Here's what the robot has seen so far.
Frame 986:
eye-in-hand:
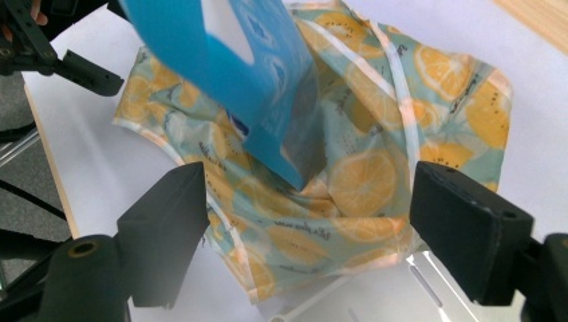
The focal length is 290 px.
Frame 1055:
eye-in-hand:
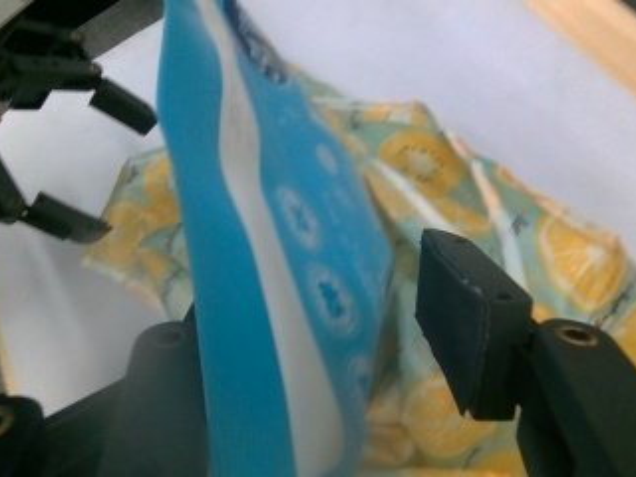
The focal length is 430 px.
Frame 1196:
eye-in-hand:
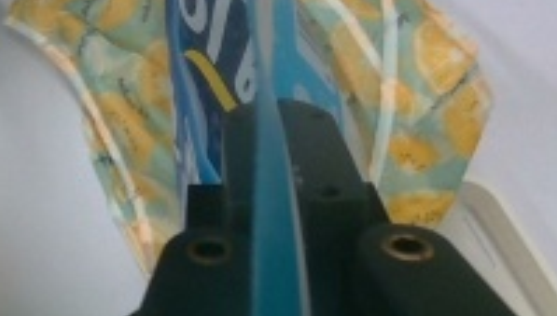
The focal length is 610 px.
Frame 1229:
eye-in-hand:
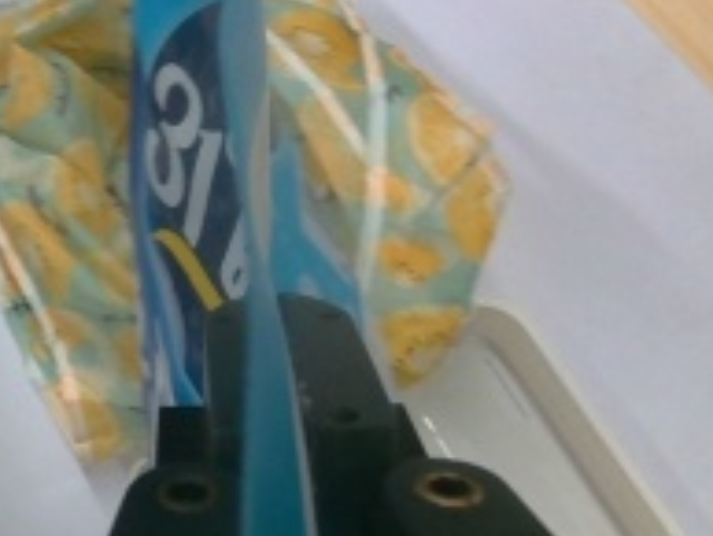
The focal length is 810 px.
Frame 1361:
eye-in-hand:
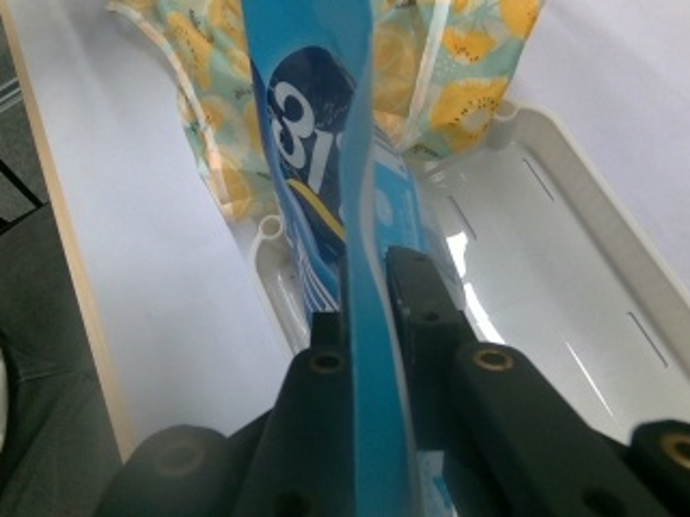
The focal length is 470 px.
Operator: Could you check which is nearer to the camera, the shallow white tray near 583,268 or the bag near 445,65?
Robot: The bag is nearer the lens.
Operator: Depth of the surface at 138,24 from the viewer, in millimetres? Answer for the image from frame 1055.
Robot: The surface at 138,24 sits about 1235 mm away.
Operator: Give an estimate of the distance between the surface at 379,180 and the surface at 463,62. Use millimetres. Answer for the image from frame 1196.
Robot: My estimate is 80 mm.
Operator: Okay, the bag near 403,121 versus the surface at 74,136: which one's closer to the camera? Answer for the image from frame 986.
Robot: Going with the bag near 403,121.
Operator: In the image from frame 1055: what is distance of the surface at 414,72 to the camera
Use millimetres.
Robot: 353 mm.
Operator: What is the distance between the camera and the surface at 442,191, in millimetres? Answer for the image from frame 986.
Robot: Looks like 81 mm.
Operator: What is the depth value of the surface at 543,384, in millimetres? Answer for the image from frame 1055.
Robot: Depth: 65 mm.
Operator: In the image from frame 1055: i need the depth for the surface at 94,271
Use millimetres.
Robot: The depth is 341 mm.
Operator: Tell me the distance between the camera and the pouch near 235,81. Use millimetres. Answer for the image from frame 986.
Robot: Approximately 97 mm.
